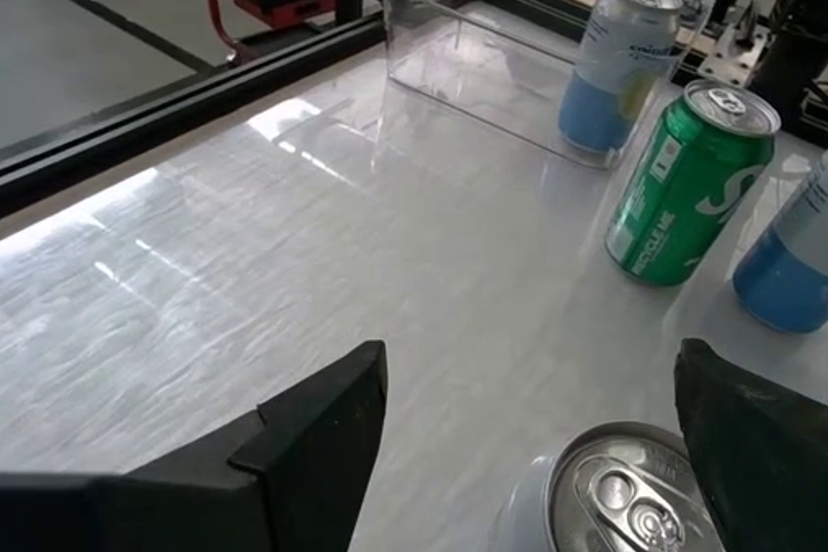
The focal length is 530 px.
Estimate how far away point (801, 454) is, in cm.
6.8
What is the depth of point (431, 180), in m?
0.399
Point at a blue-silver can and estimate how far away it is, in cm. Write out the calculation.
Pixel: (632, 25)
Endpoints: (579, 53), (658, 79)
Size in pixels = √((658 - 579)² + (79 - 53)²) = 83 px
True size ≈ 6.3 cm
Depth = focal length × true size / size in pixels = 530 × 6.3 / 83 = 40.2 cm
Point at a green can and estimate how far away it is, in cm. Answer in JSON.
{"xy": [712, 144], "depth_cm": 27.9}
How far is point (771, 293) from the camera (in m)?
0.340
